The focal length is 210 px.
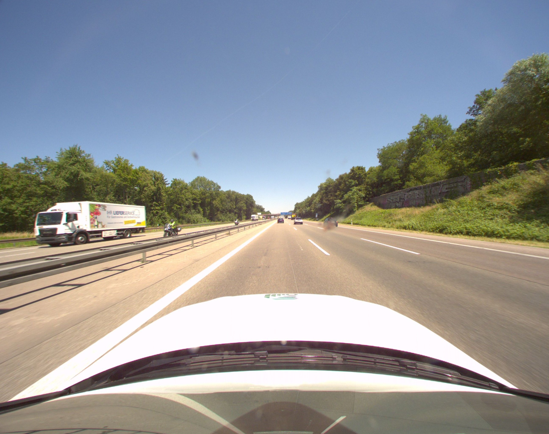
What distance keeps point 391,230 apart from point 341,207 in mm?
32331

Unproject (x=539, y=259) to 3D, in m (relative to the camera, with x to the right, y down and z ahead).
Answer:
(8.97, 1.47, 7.06)

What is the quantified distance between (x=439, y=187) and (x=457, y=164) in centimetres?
486

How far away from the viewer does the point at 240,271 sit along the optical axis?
599 cm

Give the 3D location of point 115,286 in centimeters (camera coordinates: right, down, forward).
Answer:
(-373, 160, 473)

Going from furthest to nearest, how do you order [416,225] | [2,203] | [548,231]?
[2,203]
[416,225]
[548,231]

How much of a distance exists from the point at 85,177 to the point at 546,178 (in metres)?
62.2

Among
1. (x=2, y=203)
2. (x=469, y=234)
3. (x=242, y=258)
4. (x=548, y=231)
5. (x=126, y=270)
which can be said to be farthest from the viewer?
(x=2, y=203)

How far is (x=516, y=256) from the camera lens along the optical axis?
767 cm

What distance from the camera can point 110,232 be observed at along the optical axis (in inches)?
803

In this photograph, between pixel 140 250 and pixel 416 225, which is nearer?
pixel 140 250

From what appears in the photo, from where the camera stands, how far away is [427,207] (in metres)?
27.2

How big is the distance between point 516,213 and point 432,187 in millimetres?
15219

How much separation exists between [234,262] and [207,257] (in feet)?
5.19

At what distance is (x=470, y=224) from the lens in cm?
1638

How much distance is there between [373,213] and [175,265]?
1589 inches

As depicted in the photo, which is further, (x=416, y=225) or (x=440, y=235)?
(x=416, y=225)

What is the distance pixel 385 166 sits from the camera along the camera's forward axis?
47.9 metres

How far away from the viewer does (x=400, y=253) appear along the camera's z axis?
27.5 feet

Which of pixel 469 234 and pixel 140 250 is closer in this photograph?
pixel 140 250

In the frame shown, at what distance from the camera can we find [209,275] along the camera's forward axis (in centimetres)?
551

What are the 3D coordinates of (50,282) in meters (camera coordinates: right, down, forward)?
(-5.72, 1.64, 5.16)

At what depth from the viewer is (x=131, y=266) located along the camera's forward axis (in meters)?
6.75
